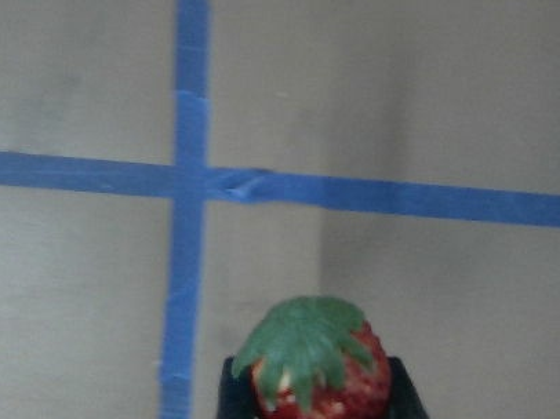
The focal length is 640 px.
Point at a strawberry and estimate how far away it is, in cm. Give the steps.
Location: (315, 359)
Endpoints: (256, 409), (380, 342)
Size in the image = √((380 - 256)² + (409 - 342)²) = 141 px
Real size ≈ 2.9 cm
Distance from the camera = focal length · real size / size in the image = 640 · 2.9 / 141 = 13.2 cm
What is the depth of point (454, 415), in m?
0.203
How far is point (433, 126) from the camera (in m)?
0.189
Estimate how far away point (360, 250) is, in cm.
19.4
